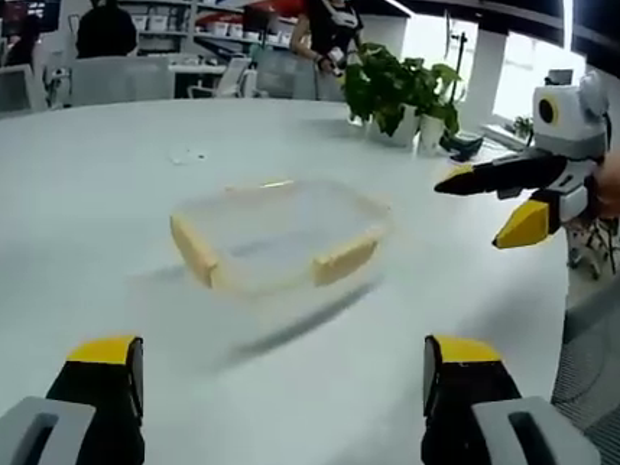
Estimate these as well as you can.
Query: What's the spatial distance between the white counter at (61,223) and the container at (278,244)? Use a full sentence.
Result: The vector from the white counter at (61,223) to the container at (278,244) has a length of 10.0 in.
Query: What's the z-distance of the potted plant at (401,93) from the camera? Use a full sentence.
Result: The camera sees the potted plant at (401,93) at a depth of 28.2 in.
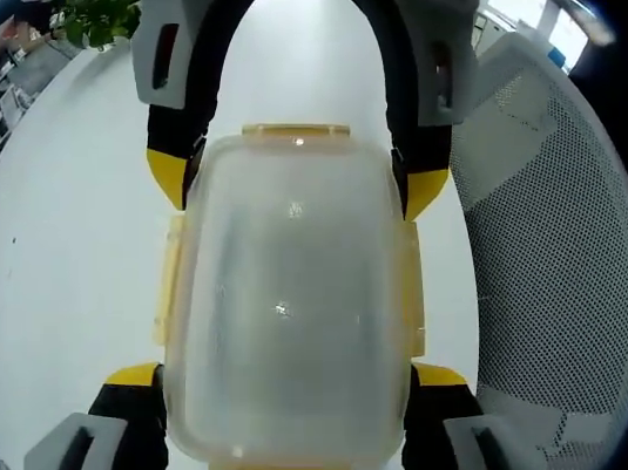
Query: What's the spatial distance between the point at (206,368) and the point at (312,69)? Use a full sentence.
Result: The vector from the point at (206,368) to the point at (312,69) has a length of 13.6 in.
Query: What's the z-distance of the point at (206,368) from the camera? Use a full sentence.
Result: The camera sees the point at (206,368) at a depth of 4.4 in.
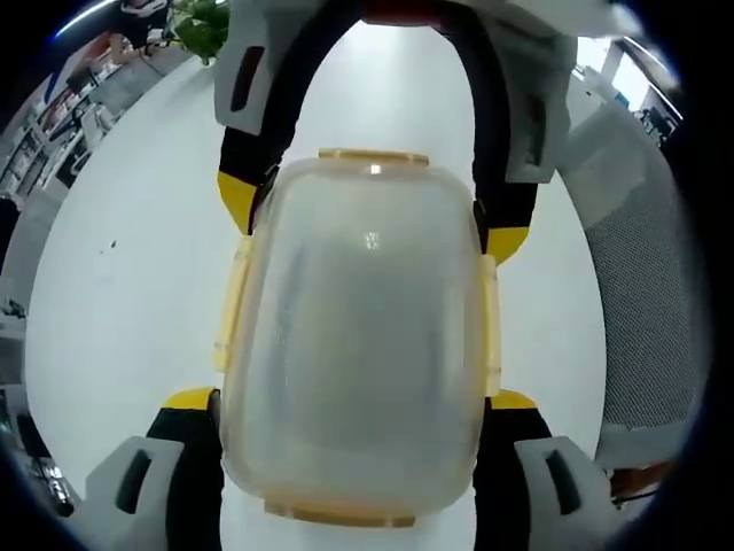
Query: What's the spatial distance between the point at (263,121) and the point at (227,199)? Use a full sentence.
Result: The vector from the point at (263,121) to the point at (227,199) has a length of 1.7 in.
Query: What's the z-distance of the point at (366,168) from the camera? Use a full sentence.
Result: The camera sees the point at (366,168) at a depth of 6.2 in.
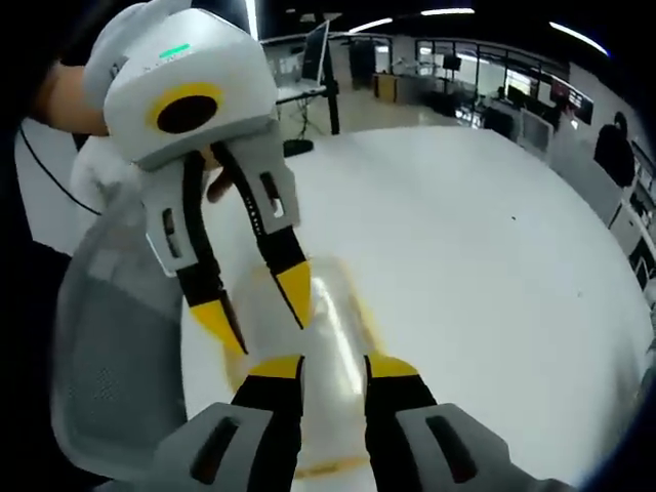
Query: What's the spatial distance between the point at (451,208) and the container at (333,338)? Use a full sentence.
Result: The vector from the point at (451,208) to the container at (333,338) has a length of 11.6 in.
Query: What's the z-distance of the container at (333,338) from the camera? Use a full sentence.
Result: The camera sees the container at (333,338) at a depth of 8.6 in.
